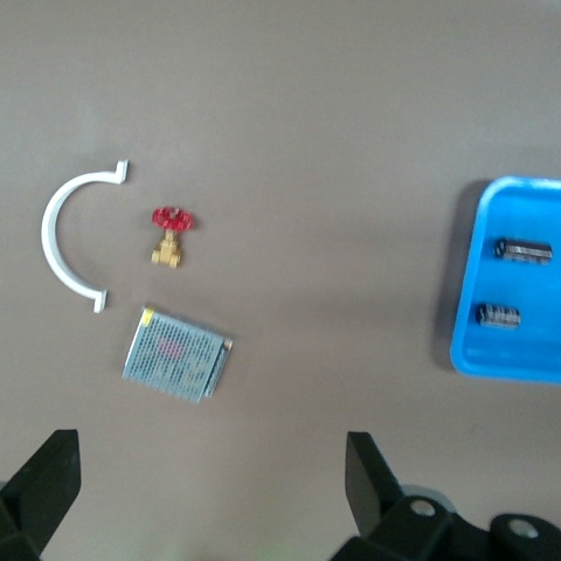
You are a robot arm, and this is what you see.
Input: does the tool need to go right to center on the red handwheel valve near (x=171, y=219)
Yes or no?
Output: no
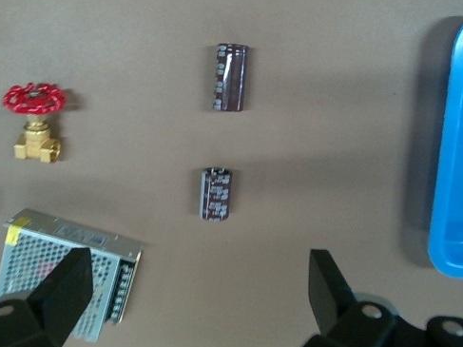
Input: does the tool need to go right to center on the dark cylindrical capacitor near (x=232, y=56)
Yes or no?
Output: yes
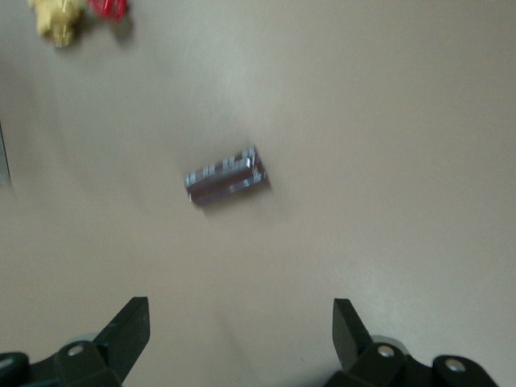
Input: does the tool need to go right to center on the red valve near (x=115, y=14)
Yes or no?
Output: no
